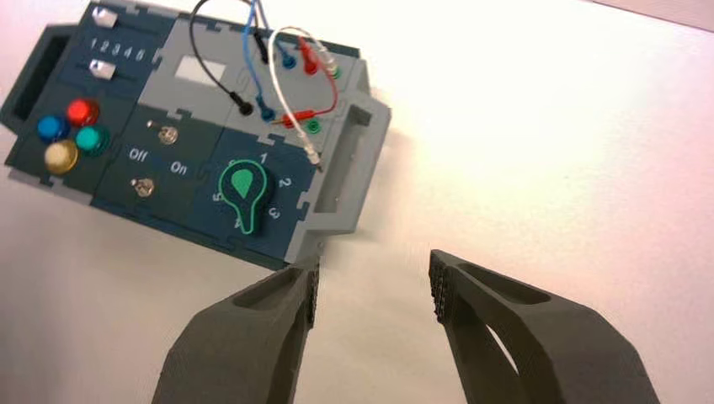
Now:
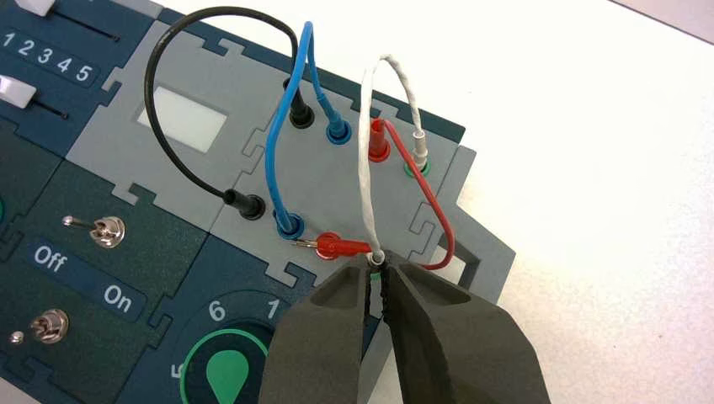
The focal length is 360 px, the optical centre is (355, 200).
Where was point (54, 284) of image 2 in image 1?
[143, 167]
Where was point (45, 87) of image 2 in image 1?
[119, 66]
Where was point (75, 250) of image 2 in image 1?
[151, 148]
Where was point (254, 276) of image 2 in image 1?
[252, 144]
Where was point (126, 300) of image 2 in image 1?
[183, 168]
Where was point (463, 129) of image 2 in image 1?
[358, 49]
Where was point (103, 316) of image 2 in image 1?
[172, 178]
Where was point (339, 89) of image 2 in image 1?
[287, 39]
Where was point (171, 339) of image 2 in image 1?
[211, 182]
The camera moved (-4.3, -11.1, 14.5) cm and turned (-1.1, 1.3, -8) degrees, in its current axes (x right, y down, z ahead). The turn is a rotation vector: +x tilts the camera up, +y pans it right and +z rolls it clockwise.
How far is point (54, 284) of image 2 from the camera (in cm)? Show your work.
In image 1: (143, 167)
Lens distortion: small
With the camera's turn undone = (143, 167) rotated by (1.1, -1.3, 8) degrees = (139, 129)
Shift in y = 129 - 284 = -155 px
Pixels from centre = 129 - 200 = -71 px
Depth = (focal length * move down - pixels from centre * move ahead) / shift = (360 * (-11.1) - (-71) * 14.5) / (-155) = (-3996 - (-1029.5)) / (-155) = -2966.5 / (-155) = 19.1 cm
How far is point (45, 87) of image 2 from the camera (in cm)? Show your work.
In image 1: (119, 66)
Lens distortion: small
With the camera's turn undone = (119, 66) rotated by (1.1, -1.3, 8) degrees = (127, 23)
Shift in x = 127 - 45 = 82 px
Pixels from centre = 127 - 355 = -228 px
Depth = (focal length * move right - pixels from centre * move ahead) / shift = (360 * (-4.3) - (-228) * 14.5) / 82 = (-1548 - (-3306)) / 82 = 1758 / 82 = 21.4 cm
